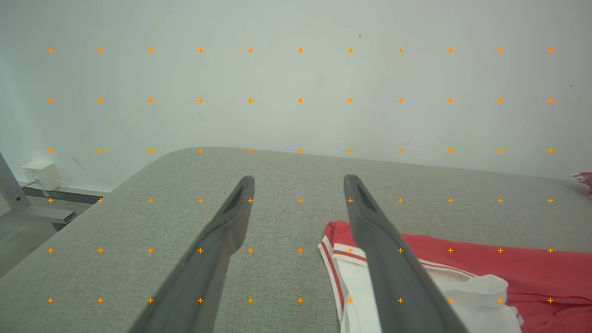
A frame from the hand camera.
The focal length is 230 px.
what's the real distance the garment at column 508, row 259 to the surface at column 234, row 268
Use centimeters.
About 29.0 cm
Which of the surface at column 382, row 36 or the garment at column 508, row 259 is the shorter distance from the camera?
The garment at column 508, row 259
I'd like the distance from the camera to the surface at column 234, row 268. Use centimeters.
About 22.6 cm
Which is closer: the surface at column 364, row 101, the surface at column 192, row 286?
The surface at column 192, row 286
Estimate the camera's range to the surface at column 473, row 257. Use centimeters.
About 23.6 cm
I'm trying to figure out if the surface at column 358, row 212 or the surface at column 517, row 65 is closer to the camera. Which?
The surface at column 358, row 212
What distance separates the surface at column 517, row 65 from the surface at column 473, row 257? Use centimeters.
About 58.5 cm
